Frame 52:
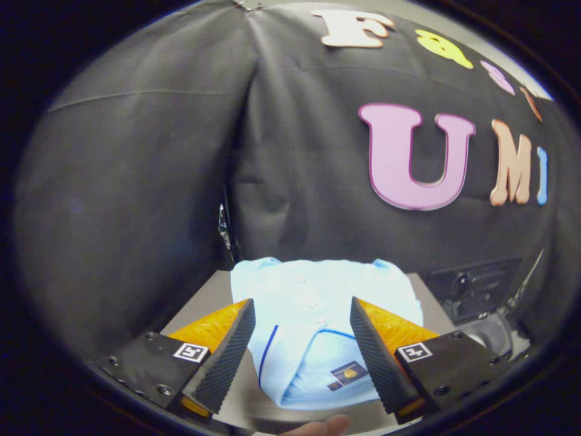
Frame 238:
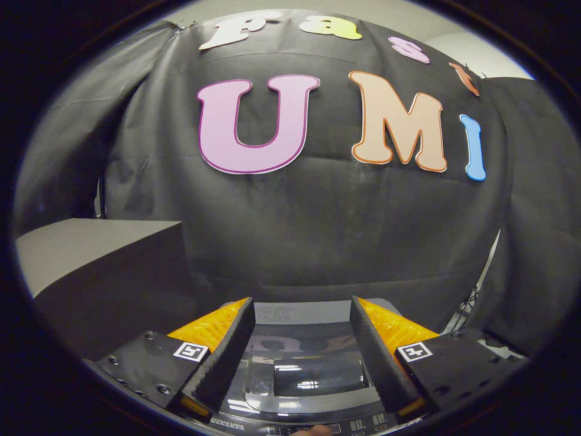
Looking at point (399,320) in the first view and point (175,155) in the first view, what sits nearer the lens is point (399,320) in the first view.
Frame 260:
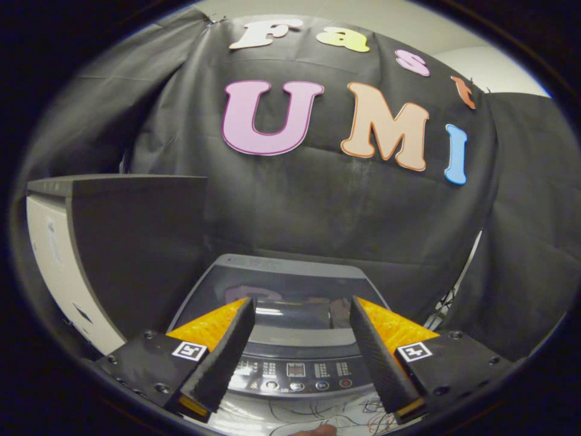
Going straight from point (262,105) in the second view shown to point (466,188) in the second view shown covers 66.8 centimeters.
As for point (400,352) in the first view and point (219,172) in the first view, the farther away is point (219,172) in the first view.
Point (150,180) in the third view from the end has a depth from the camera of 24.3 centimeters.
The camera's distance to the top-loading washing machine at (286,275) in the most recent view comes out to 42.4 centimeters.
